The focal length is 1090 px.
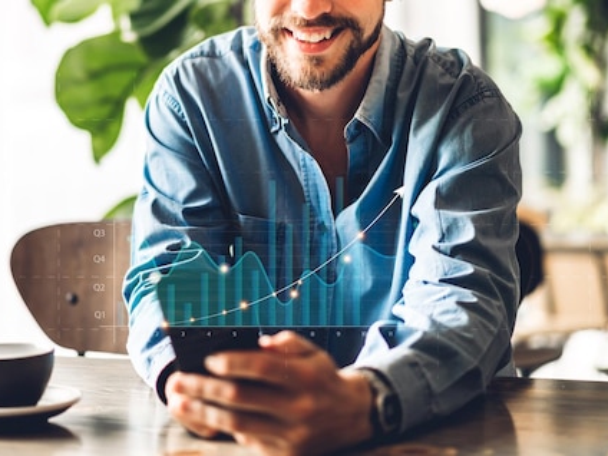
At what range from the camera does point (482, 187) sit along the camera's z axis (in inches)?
45.6

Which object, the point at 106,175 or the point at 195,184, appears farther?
the point at 106,175

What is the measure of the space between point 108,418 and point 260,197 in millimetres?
343

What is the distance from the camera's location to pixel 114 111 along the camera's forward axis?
2151mm

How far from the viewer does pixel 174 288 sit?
1.02m

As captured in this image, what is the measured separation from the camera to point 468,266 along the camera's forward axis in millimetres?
1064

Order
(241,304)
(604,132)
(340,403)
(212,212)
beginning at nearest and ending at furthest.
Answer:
(340,403) → (241,304) → (212,212) → (604,132)

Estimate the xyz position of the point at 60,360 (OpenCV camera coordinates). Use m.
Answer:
(-0.28, 0.15, 1.25)

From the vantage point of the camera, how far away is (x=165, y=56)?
226 cm

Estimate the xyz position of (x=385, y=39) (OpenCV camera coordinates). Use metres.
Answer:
(0.10, -0.22, 1.30)

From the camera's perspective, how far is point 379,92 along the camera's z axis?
123 cm

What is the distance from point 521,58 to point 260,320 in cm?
482

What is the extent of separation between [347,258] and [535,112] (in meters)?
4.51

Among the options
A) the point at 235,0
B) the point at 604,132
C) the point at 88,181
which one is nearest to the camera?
the point at 235,0

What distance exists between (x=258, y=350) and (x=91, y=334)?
27.6 inches

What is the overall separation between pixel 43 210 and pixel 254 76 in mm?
1453

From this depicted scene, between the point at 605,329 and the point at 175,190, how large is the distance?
114 inches

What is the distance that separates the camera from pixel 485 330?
102 cm

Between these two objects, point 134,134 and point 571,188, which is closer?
point 571,188

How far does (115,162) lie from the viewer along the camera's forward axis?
8.86 ft

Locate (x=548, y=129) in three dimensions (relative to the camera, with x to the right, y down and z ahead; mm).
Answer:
(1158, -465, 5213)

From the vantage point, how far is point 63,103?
6.90 ft

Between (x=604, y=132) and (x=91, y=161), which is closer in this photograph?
(x=91, y=161)
